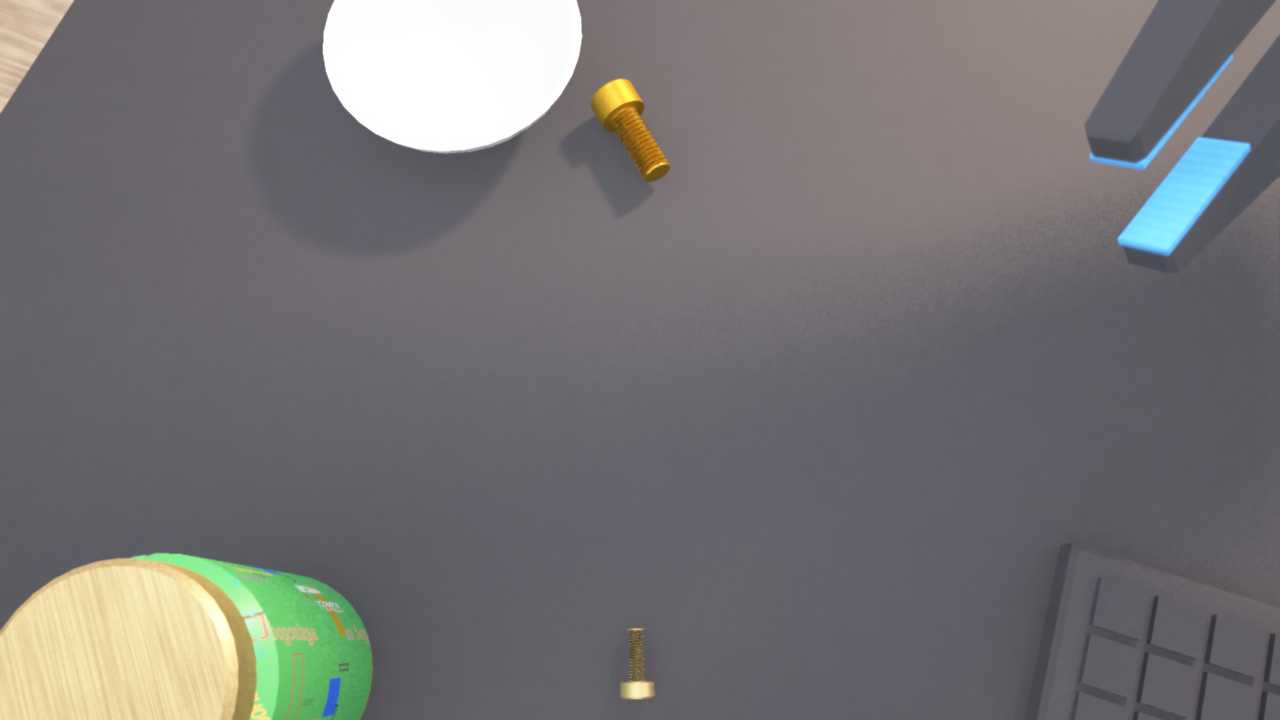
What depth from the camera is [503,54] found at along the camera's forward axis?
39.0cm

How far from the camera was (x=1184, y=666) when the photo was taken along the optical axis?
12.06 inches

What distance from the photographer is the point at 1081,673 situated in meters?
0.31

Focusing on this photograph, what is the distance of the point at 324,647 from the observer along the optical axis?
277 mm

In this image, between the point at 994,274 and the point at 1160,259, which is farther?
the point at 994,274

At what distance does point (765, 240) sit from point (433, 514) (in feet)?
0.54

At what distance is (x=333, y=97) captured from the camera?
0.39 meters

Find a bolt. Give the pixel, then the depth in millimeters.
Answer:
(636, 670), 316 millimeters

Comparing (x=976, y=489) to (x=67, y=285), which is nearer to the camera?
(x=976, y=489)

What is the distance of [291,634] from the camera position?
255 mm

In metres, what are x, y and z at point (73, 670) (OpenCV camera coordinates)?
(-0.133, 0.073, 0.222)

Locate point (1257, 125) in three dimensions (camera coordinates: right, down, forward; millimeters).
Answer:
(119, -45, 181)

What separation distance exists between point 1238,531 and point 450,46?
1.156 ft

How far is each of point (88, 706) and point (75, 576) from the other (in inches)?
1.21

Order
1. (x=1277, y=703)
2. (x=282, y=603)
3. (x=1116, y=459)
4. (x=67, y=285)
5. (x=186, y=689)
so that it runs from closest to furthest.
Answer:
1. (x=186, y=689)
2. (x=282, y=603)
3. (x=1277, y=703)
4. (x=1116, y=459)
5. (x=67, y=285)

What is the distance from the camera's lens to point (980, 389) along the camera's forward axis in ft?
1.15

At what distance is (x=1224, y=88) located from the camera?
0.39 metres

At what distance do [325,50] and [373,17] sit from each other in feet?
0.10
